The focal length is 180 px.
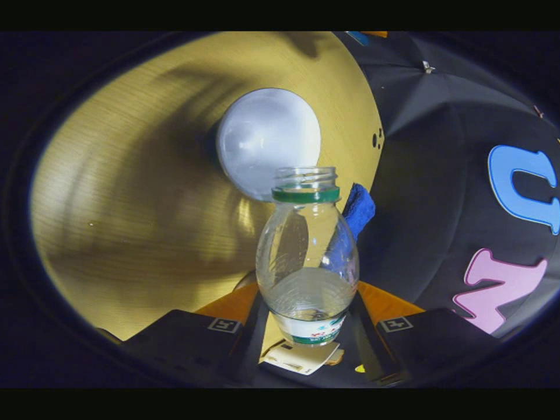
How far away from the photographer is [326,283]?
8.8cm

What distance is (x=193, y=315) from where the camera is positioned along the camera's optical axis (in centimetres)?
7.1

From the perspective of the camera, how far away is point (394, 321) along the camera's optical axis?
56 mm

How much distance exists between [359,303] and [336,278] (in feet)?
0.10

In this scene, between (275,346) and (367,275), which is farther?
(367,275)

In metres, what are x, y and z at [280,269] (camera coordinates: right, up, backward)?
(0.000, -0.037, -0.093)

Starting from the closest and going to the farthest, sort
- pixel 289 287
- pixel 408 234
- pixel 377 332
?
pixel 377 332
pixel 289 287
pixel 408 234

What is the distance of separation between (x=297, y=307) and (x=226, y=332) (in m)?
0.05

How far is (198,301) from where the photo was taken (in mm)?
136

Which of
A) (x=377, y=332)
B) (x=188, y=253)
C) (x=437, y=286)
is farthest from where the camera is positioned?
(x=437, y=286)

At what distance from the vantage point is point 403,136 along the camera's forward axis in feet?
1.46

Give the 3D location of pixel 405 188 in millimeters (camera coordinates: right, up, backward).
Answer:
(358, 80, -411)

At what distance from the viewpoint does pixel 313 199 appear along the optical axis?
0.278ft

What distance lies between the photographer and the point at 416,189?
0.39 meters

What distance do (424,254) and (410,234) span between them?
2.89 inches

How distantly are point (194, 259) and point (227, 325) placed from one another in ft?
0.26

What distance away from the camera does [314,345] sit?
0.346 feet

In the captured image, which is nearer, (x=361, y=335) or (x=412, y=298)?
(x=361, y=335)

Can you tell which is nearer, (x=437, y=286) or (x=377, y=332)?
(x=377, y=332)

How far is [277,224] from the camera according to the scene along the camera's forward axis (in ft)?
0.31

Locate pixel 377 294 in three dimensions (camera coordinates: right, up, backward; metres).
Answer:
(0.066, -0.067, -0.096)

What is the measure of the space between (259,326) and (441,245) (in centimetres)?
45.9

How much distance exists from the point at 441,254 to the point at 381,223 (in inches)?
8.14
